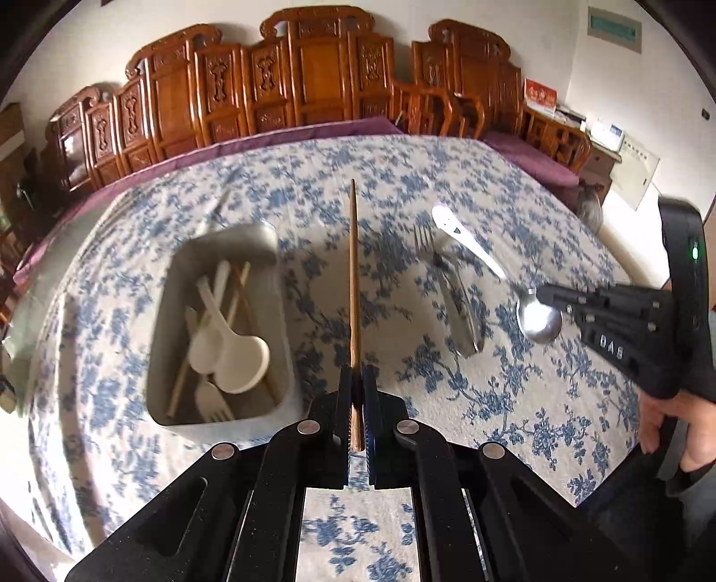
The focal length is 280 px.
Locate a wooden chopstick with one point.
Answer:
[354,287]

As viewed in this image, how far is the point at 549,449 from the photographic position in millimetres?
179

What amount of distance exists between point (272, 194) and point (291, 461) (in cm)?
44.0

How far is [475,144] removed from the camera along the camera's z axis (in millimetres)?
641

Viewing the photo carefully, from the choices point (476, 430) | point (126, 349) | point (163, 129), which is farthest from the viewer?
point (163, 129)

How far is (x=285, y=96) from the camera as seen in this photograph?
0.948m

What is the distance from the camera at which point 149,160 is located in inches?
36.49

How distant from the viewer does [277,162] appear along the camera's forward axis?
50.9 centimetres

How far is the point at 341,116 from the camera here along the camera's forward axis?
1.065 m

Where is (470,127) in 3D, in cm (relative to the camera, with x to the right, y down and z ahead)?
(41.4, -65.1, 79.9)

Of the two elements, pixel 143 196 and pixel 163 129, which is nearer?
pixel 143 196

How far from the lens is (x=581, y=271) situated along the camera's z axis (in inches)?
12.81

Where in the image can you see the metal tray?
(282, 331)

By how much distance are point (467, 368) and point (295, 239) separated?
0.836 ft

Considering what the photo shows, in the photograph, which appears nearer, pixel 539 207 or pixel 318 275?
pixel 318 275

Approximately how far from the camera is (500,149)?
0.880m

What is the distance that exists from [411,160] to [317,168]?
20.1cm

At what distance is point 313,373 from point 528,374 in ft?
0.678

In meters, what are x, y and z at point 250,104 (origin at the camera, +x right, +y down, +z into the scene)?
(-0.483, -0.902, 0.930)
